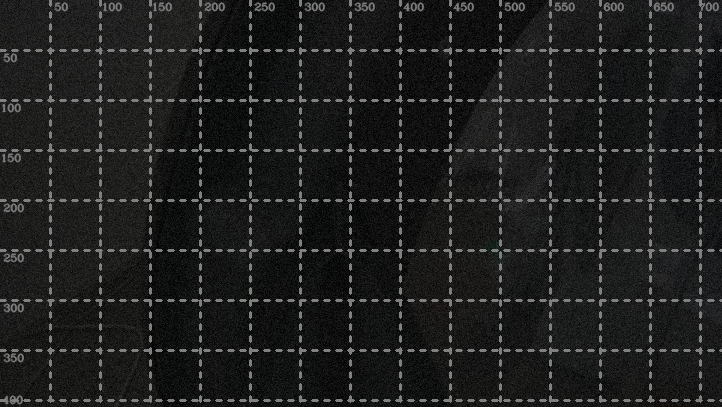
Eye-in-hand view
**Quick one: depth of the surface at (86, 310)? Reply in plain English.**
Estimated at 0.799 metres.

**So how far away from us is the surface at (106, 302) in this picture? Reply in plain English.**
About 0.810 metres from the camera.

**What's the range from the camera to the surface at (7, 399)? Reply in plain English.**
About 0.659 metres.

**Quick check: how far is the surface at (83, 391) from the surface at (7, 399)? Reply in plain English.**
0.150 metres or so.

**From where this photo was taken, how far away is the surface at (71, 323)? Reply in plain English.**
0.777 metres.

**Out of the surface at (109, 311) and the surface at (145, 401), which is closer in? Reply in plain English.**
Closer: the surface at (145, 401)

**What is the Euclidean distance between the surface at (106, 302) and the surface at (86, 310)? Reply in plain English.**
Around 0.043 metres, point to point.

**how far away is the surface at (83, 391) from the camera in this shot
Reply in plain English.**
Roughly 0.672 metres from the viewpoint.

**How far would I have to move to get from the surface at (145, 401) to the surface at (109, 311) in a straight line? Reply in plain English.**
The distance is about 0.251 metres.

